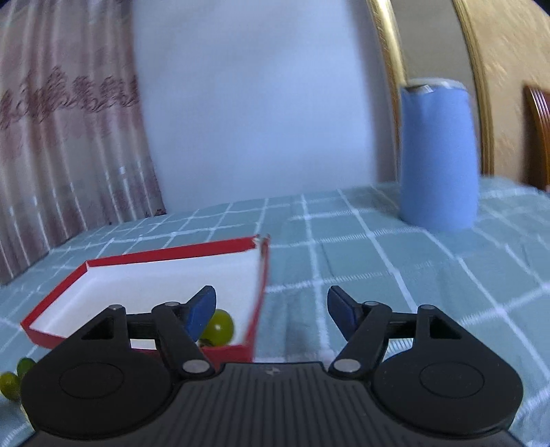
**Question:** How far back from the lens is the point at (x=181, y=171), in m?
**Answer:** Approximately 1.253 m.

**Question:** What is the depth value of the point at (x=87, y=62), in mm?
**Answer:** Estimated at 830 mm.

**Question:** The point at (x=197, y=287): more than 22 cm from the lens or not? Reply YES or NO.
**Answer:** YES.

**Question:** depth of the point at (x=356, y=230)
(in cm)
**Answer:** 38.9 cm from the camera.

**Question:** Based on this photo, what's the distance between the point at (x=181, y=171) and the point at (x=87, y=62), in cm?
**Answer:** 82.1 cm or so.

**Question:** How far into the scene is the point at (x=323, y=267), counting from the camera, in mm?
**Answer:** Roughly 309 mm.

